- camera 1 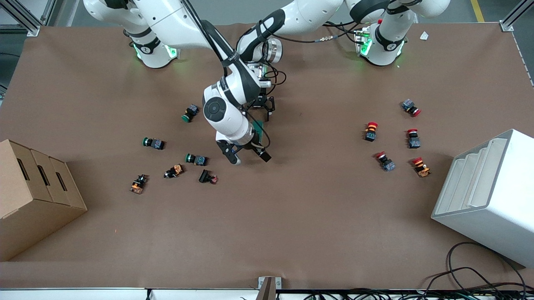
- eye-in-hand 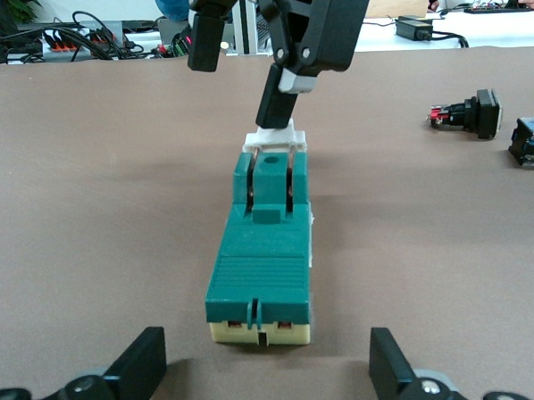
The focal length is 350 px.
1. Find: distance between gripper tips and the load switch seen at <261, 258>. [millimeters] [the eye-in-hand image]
That's about 44 mm.
